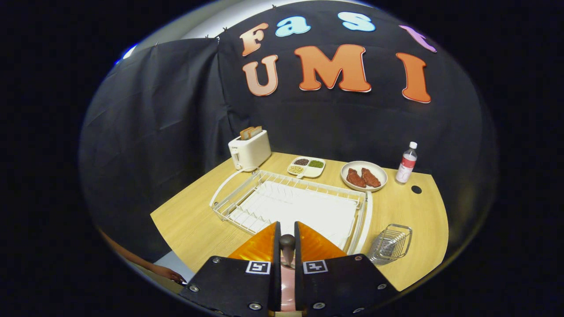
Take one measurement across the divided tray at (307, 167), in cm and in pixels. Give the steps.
Physical span ≈ 15.5 cm
Edges: (287, 167), (324, 167)
Span in the image = 324 − 287 = 37 px
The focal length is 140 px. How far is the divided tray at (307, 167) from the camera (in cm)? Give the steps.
Distance from the camera = focal length × physical span / span in the image = 140 × 15.5 / 37 = 58.6 cm
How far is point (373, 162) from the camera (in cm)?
63.3
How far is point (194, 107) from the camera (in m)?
0.74
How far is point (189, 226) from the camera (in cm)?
33.9
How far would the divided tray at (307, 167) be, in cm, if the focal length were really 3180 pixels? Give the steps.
Distance from the camera = focal length × physical span / span in the image = 3180 × 15.5 / 37 = 1332.2 cm
